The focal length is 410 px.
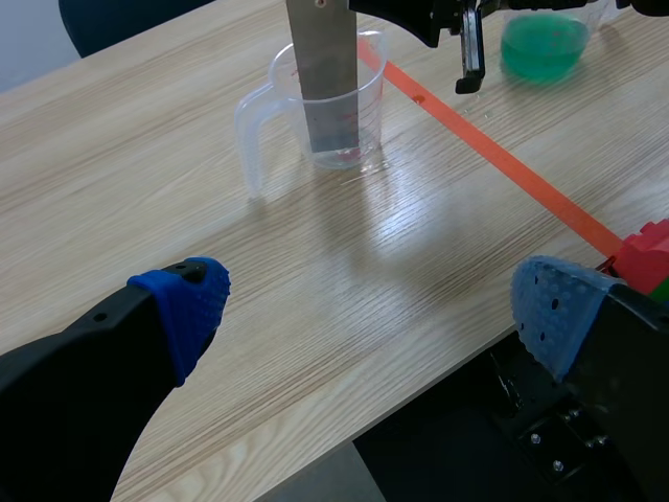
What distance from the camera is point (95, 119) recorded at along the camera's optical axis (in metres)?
0.471

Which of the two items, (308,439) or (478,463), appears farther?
(478,463)

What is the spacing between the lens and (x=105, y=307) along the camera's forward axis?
8.0 cm

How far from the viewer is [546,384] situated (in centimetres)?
45.4

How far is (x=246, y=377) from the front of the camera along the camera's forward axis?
0.285 meters

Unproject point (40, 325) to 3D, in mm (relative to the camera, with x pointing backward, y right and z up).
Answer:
(-331, -242, -54)

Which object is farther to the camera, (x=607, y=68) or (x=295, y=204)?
(x=607, y=68)

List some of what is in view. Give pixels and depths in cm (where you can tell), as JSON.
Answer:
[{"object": "metal strip", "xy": [323, 73], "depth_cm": 28.6}, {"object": "clear measuring cup", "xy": [368, 105]}]

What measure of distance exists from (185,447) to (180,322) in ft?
0.700

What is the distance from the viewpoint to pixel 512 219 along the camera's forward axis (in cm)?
32.0

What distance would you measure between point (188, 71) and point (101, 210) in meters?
0.215

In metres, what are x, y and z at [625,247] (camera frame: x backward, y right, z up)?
(-0.269, 0.191, 0.008)

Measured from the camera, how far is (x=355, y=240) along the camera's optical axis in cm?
33.1

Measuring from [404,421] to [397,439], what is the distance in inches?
0.81

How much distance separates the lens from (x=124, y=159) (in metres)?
0.426

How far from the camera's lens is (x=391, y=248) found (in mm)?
322

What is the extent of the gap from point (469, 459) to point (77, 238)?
0.453m

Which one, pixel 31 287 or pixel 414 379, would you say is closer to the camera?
pixel 414 379
